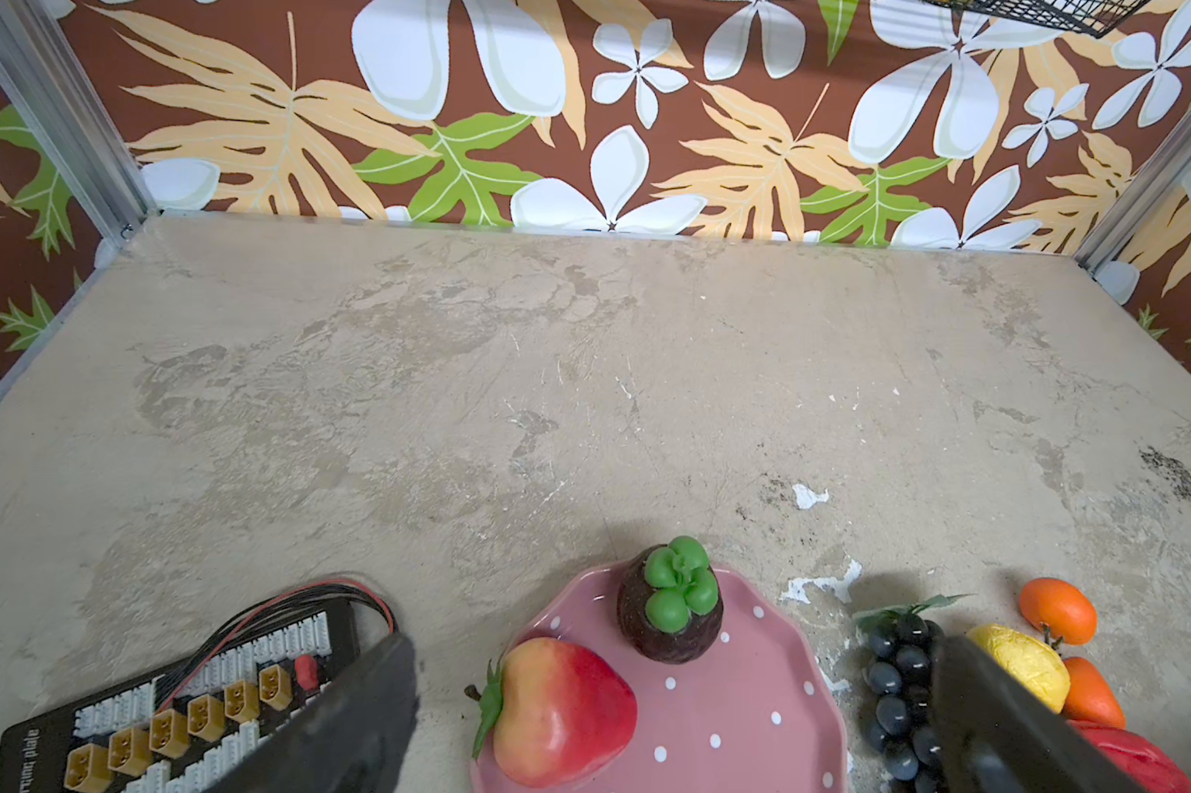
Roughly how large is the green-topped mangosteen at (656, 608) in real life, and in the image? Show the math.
Real size ≈ 5.9 cm
Edge pixels: (618, 624), (717, 585)
Size in pixels = √((717 - 618)² + (624 - 585)²) = 106 px
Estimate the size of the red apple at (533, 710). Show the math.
Real size ≈ 8.1 cm
Edge pixels: (479, 697), (633, 735)
Size in pixels = √((633 - 479)² + (735 - 697)²) = 159 px
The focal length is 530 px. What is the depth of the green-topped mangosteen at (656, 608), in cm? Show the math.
Distance from the camera = focal length · real size / size in pixels = 530 · 5.9 / 106 = 29.5 cm
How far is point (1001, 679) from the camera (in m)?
0.081
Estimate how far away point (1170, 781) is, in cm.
26.5
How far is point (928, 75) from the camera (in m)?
0.574
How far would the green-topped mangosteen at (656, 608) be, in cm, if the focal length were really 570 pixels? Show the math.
Distance from the camera = focal length · real size / size in pixels = 570 · 5.9 / 106 = 31.7 cm
